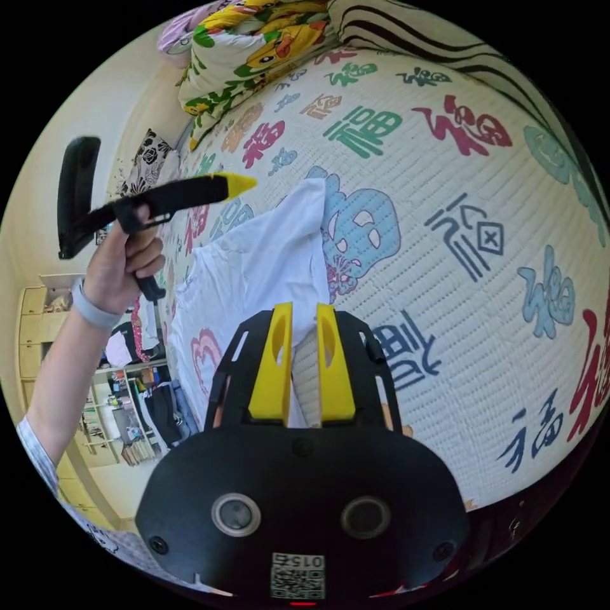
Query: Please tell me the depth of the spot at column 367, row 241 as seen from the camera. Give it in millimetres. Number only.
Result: 160
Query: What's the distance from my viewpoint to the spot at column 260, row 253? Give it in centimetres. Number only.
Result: 24.4
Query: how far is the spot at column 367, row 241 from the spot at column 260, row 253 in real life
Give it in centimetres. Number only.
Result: 15.1
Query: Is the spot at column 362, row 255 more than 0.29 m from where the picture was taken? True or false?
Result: False
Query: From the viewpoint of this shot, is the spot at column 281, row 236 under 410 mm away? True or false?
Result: True
